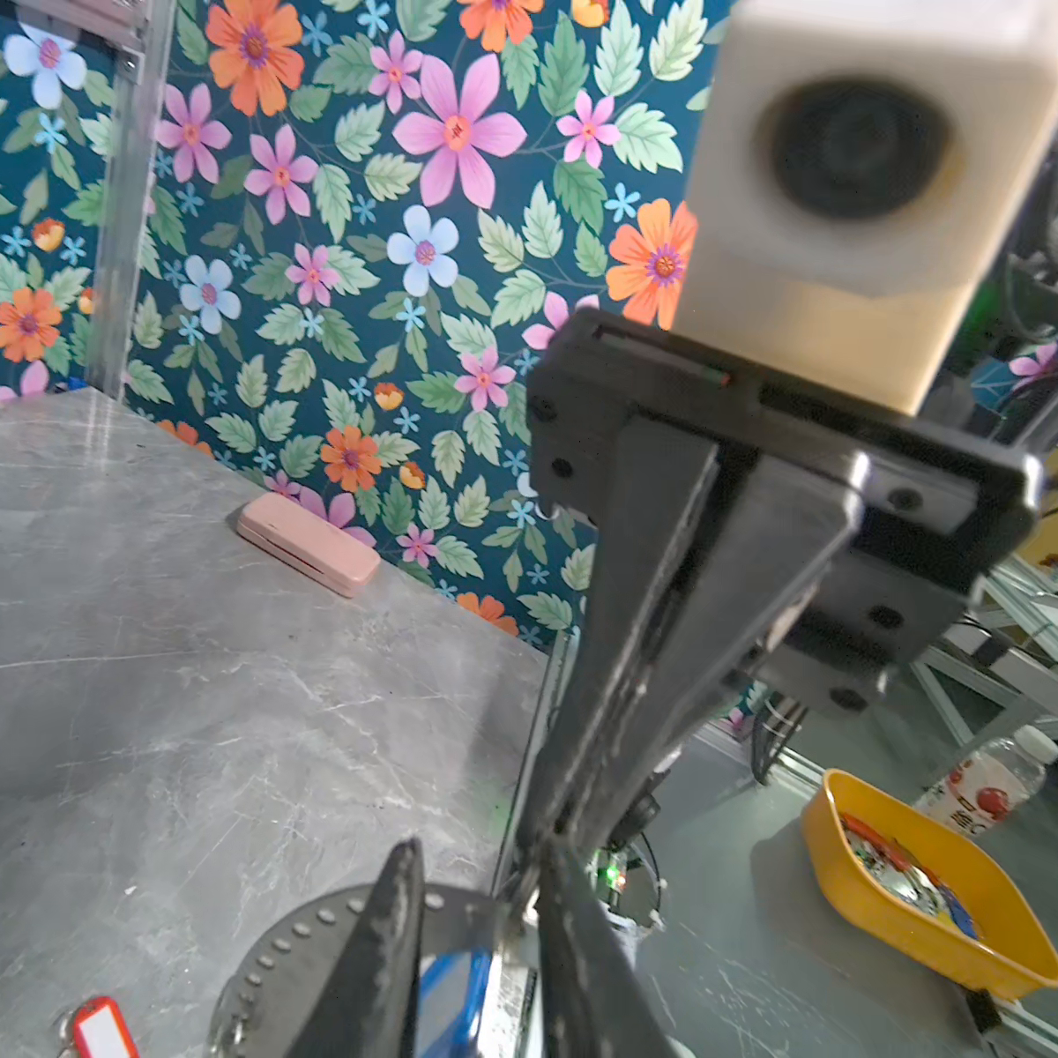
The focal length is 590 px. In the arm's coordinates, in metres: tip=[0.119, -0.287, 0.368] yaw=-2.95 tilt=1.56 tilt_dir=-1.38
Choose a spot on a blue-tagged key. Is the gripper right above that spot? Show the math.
Blue-tagged key: pixel (450, 994)
Going straight down, the gripper lands at: (481, 877)
Offset right in the picture ~ -0.010 m
Offset up in the picture ~ -0.025 m
Picture right, in the arm's axes = (cos(yaw), sin(yaw)) = (cos(-2.95), sin(-2.95)) = (-0.982, -0.190)
Picture up, in the arm's axes = (-sin(yaw), cos(yaw)) = (0.190, -0.982)
Move = offset right * picture right + offset up * picture up = -0.010 * (-0.982, -0.190) + (-0.025) * (0.190, -0.982) = (0.005, 0.026) m
New position = tip + move = (0.119, -0.287) + (0.005, 0.026) = (0.124, -0.261) m
Length of the move = sqrt(0.005**2 + 0.026**2) = 0.026 m
Lined up (within 0.02 m)? 0.026 >= 0.02, so no
